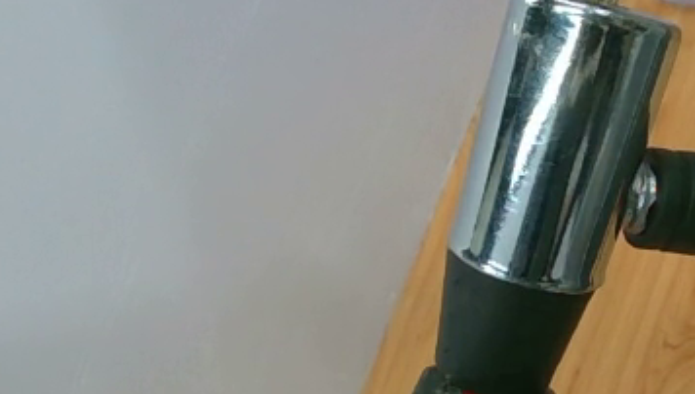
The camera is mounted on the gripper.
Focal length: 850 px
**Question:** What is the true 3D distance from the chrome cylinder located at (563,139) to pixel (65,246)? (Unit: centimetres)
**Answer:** 61.5

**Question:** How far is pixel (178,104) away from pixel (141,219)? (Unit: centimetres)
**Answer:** 9.6

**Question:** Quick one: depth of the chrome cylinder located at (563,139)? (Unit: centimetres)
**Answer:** 11.0

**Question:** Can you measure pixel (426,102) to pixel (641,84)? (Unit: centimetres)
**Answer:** 72.1

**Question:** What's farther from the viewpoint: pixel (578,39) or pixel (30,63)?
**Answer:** pixel (30,63)

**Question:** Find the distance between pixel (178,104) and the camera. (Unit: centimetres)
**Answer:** 71.4

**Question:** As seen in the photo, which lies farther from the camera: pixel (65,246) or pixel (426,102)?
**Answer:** pixel (426,102)

